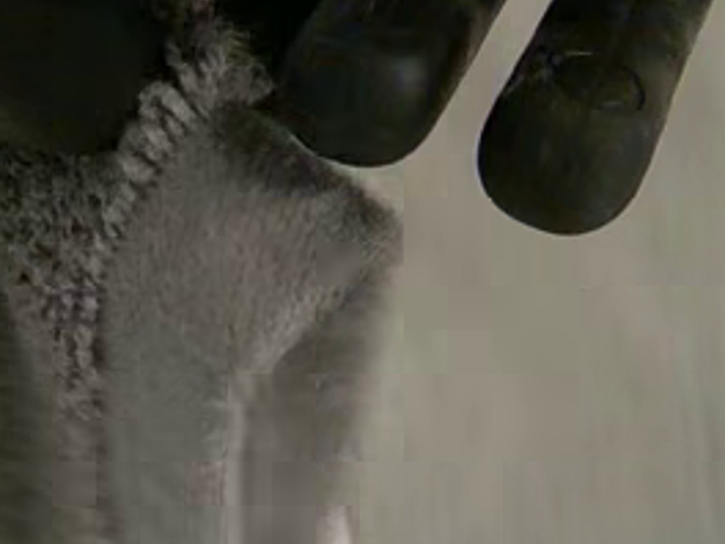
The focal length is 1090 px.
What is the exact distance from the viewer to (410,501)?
0.656 m

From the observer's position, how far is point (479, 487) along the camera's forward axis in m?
0.648

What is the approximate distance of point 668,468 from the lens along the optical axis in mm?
629

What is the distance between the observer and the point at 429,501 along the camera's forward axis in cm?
65.5

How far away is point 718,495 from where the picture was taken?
2.068 ft

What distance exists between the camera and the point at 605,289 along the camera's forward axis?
0.603 metres

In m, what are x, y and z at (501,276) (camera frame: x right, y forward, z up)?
(0.074, 0.608, -0.002)

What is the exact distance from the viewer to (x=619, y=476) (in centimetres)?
63.5

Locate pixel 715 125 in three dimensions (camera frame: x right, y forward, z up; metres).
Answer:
(0.176, 0.570, 0.075)

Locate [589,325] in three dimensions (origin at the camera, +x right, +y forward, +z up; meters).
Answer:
(0.121, 0.611, -0.029)

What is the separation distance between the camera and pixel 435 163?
594 mm

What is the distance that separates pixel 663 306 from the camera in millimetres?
602
